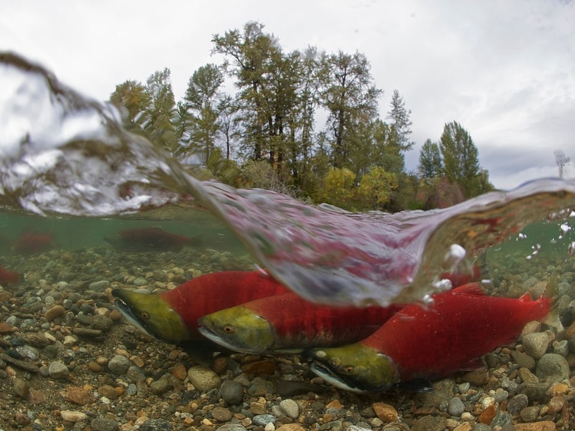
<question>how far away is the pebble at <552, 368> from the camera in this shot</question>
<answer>139.7 centimeters.</answer>
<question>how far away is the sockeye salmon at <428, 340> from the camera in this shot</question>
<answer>129.3 centimeters.</answer>
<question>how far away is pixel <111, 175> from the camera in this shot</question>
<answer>126.2 centimeters.</answer>
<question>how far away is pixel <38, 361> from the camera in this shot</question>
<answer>141.3 centimeters.</answer>
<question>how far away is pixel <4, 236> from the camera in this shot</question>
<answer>159.7 centimeters.</answer>
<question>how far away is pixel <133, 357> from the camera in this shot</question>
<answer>134.1 centimeters.</answer>
